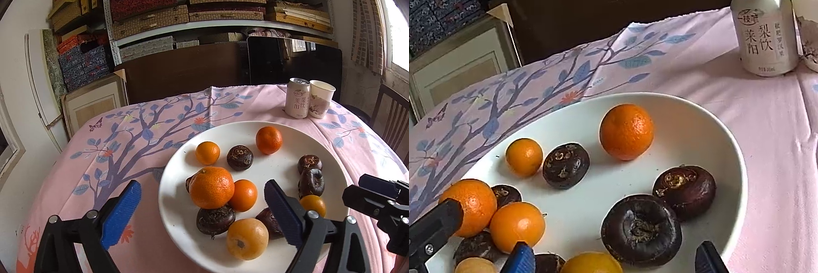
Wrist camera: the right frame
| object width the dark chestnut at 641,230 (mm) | 45 |
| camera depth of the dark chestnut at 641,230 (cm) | 18.1 |
